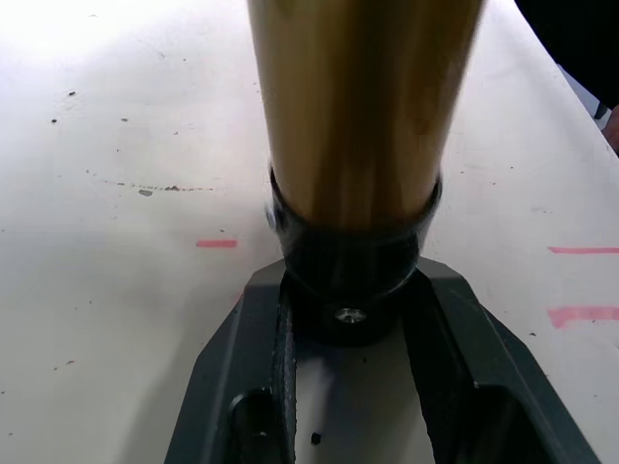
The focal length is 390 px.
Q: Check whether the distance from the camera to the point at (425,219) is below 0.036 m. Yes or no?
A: no
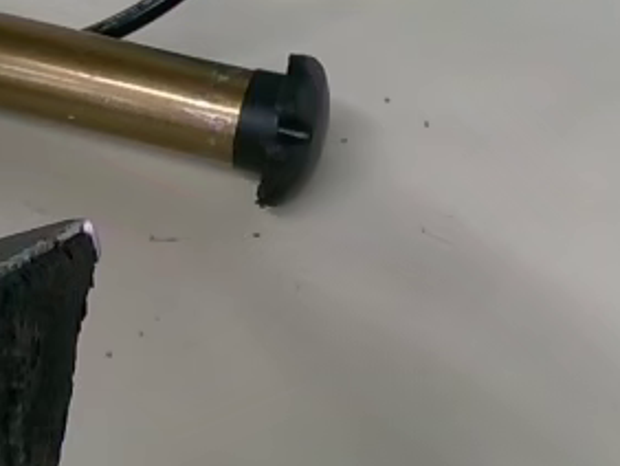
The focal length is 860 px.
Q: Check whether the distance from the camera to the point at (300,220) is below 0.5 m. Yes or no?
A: yes
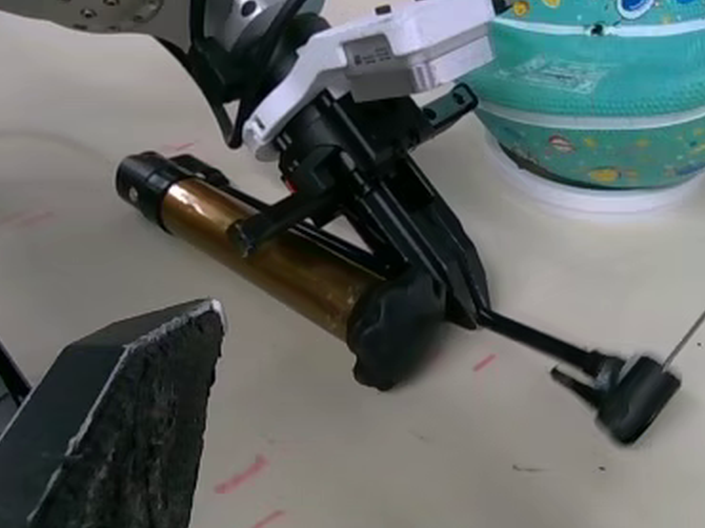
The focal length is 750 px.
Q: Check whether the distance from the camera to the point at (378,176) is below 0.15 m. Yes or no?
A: no
